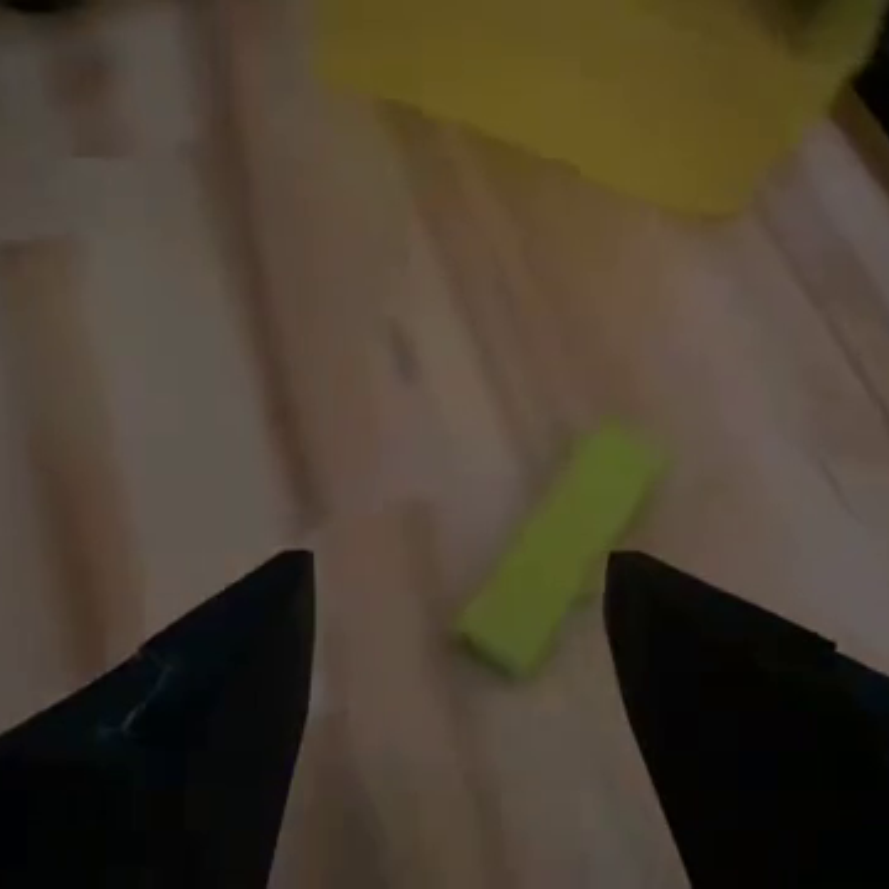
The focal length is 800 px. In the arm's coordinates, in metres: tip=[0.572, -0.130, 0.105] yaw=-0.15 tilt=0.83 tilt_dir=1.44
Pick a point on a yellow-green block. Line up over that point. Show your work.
Yellow-green block: pixel (564, 544)
Spot straight below the gripper: (436, 708)
Error right in the image ≈ 0.034 m
Error up in the image ≈ 0.041 m
Image right, in the arm's axes = (cos(yaw), sin(yaw)) = (cos(-0.15), sin(-0.15)) = (0.989, -0.149)
Image up, in the arm's axes = (-sin(yaw), cos(yaw)) = (0.149, 0.989)
Move = error right × image right + error up × image up = 0.034 × (0.989, -0.149) + 0.041 × (0.149, 0.989) = (0.040, 0.035) m
Goal = tip + move = (0.572, -0.130) + (0.040, 0.035) = (0.612, -0.095) m
Distance to move = √(0.040² + 0.035²) = 0.053 m
Lined up to begin with (within 0.02 m)? 0.053 ≥ 0.02, so no
